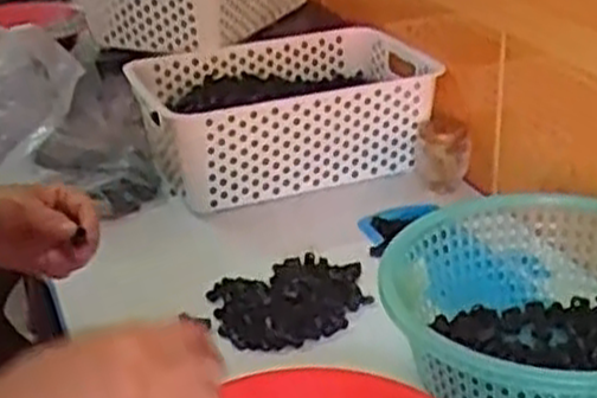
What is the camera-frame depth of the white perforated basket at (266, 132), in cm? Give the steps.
Edges: (142, 118), (445, 72)
Actual span across the line of sight ~ 33.5 cm
Apparent span = sqrt((445 - 142)**2 + (118 - 72)**2) = 306 px
Focal length ~ 950 px
Depth = focal length * actual span / apparent span = 950 * 33.5 / 306 = 104.0 cm
